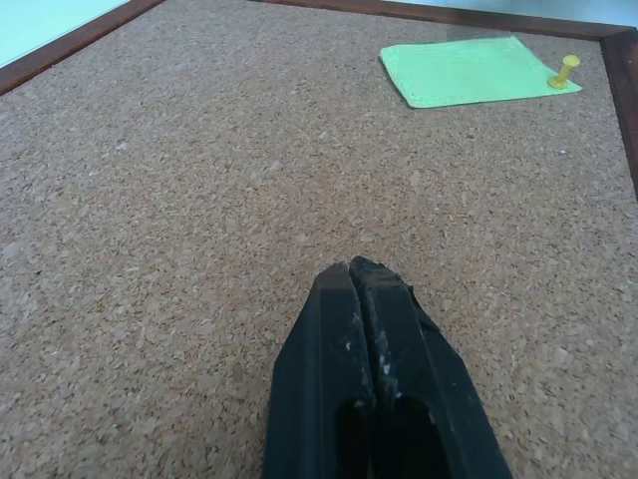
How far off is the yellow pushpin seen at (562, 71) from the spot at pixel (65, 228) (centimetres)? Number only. 20.6
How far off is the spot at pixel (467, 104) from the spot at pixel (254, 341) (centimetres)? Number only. 13.5
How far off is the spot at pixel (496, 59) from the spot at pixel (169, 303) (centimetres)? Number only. 18.9
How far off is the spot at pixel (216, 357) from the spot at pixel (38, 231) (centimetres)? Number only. 7.6
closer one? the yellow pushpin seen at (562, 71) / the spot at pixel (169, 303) spot at pixel (169, 303)
